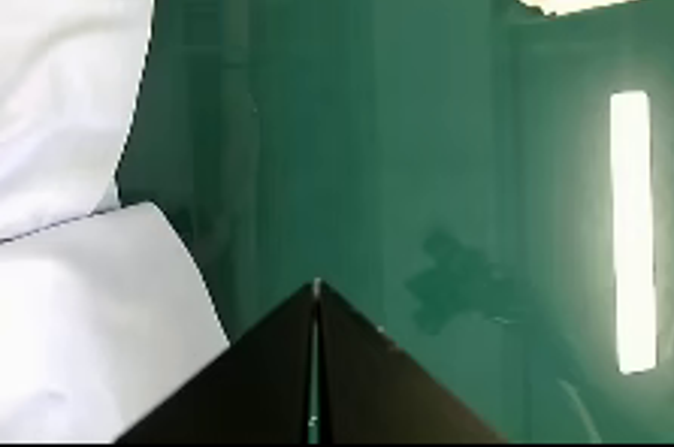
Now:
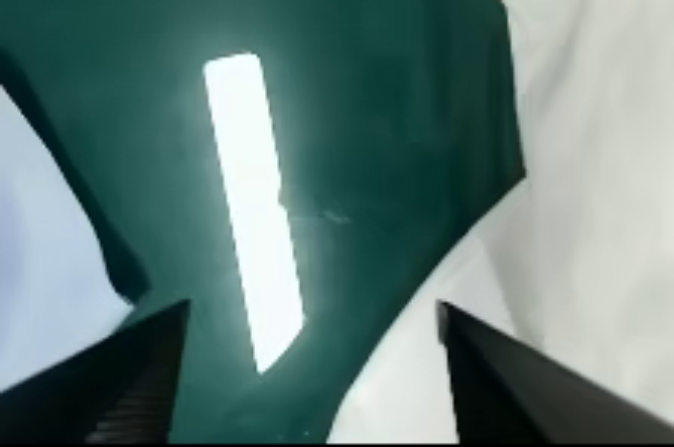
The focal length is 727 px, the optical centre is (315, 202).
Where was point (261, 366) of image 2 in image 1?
out of view
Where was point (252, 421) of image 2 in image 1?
out of view
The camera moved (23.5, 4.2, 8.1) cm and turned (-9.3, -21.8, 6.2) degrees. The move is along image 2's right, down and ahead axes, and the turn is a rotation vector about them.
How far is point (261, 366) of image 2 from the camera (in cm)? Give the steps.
Same point in image 1: out of view, so can't triangulate
Estimated depth ≈ 35.7 cm
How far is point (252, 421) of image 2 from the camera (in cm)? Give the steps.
Same point in image 1: out of view, so can't triangulate
Estimated depth ≈ 36.1 cm
